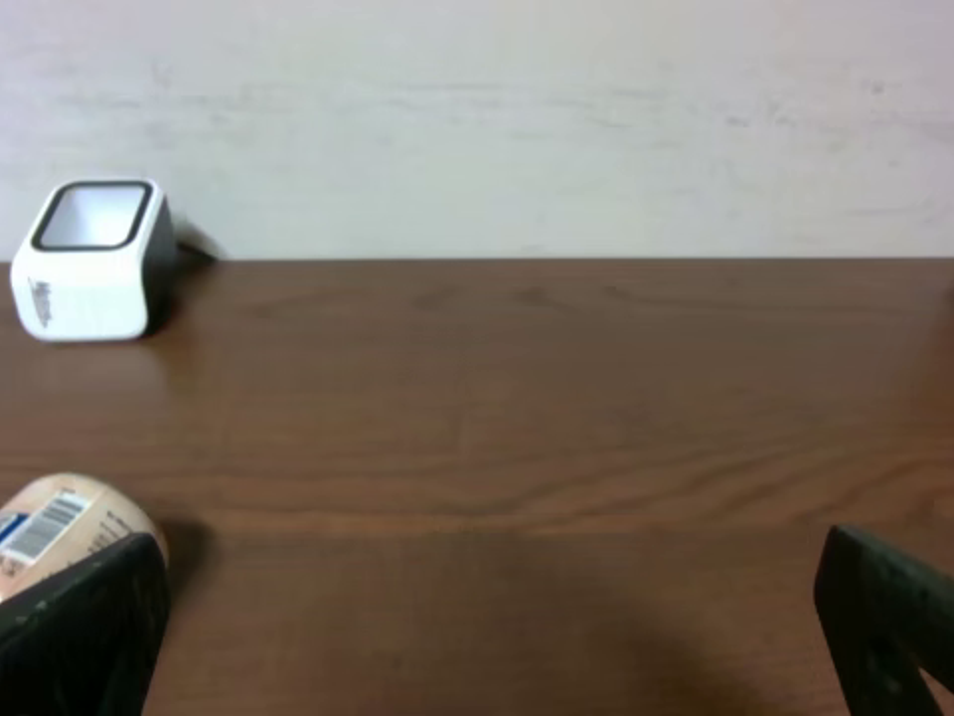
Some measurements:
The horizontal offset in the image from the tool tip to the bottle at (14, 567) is 0.157 m left.
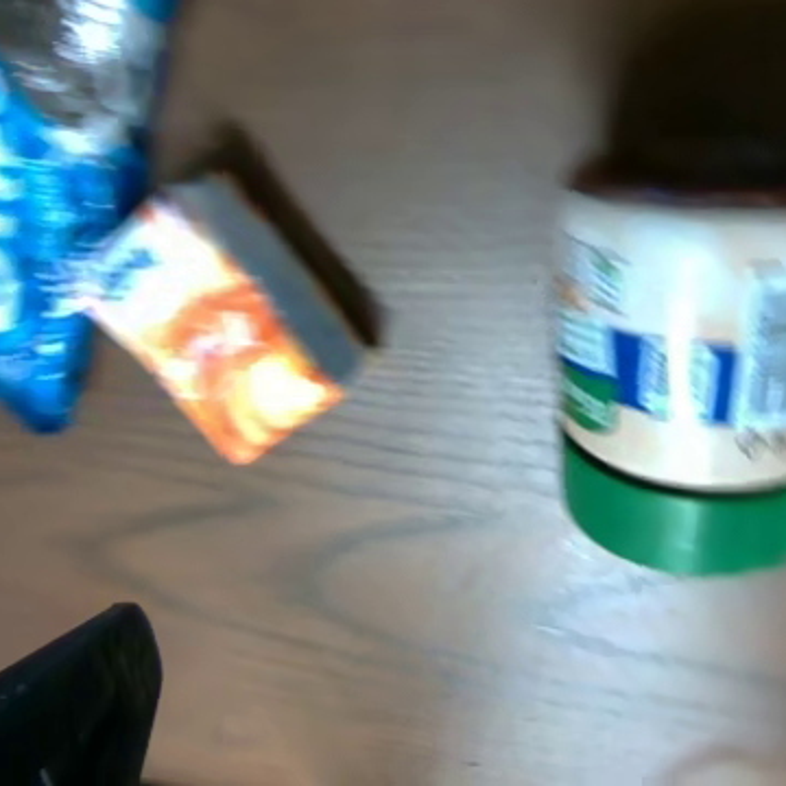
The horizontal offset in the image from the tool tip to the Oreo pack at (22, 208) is 0.141 m left.
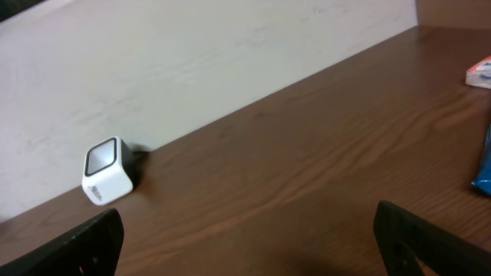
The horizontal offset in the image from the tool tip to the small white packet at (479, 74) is 0.325 m right.
